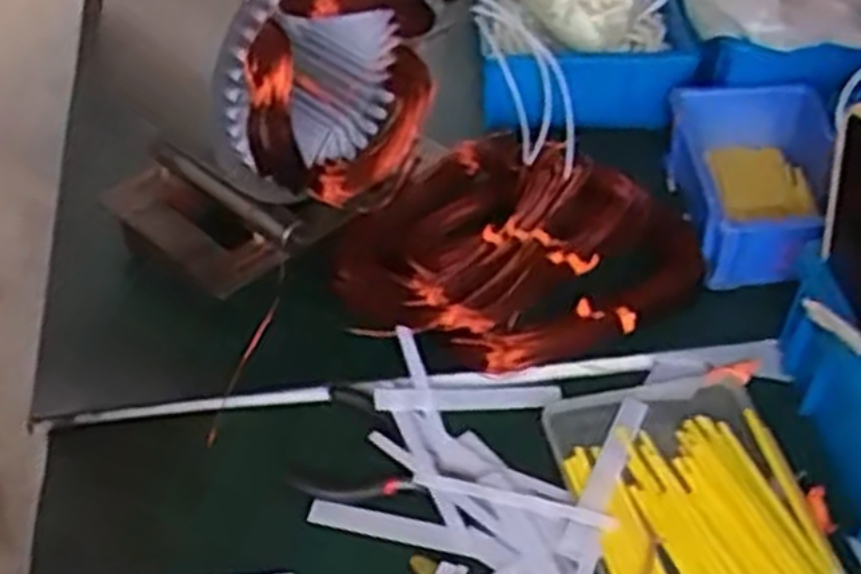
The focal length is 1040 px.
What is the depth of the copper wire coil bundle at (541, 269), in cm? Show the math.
Endpoints: (334, 262), (703, 262)
Real size: about 22.8 cm
Size in pixels = 703 - 334 = 369 px
Depth = focal length * real size / size in pixels = 1040 * 22.8 / 369 = 64.3 cm
